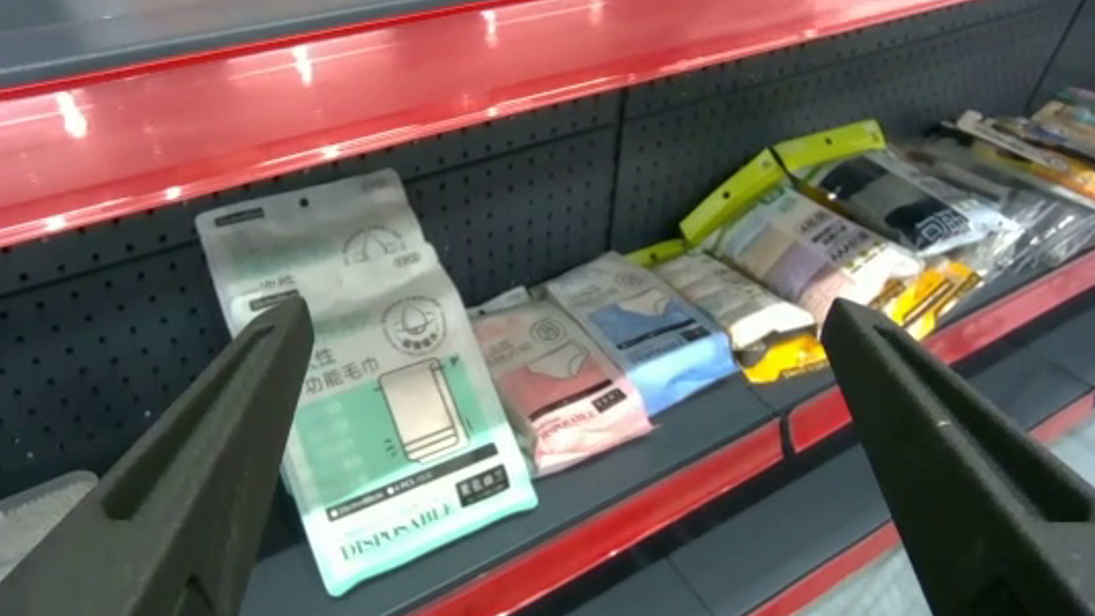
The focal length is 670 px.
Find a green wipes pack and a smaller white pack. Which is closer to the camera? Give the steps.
Green wipes pack: at (406, 476), depth ≈ 52.5 cm
Smaller white pack: at (574, 404), depth ≈ 59.9 cm
Comparison: 52.5 < 59.9
Answer: green wipes pack
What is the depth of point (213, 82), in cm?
21.0
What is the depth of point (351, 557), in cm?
50.4
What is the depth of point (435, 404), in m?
0.546
